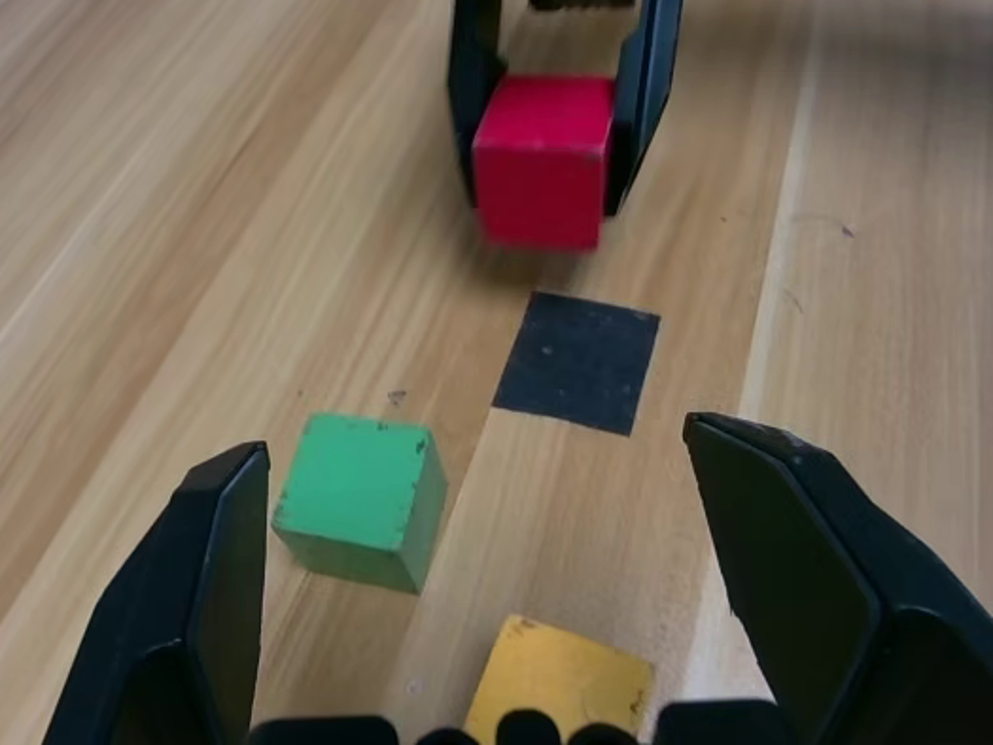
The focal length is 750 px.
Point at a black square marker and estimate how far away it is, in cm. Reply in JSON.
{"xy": [583, 352], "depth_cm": 26.6}
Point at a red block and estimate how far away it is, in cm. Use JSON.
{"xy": [545, 127], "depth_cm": 22.3}
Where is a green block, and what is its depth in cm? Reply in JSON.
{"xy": [364, 494], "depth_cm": 21.1}
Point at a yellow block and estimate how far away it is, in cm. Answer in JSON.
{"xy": [549, 670], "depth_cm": 18.6}
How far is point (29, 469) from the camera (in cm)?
28.8
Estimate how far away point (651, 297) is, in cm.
27.3
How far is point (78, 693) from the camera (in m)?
0.07
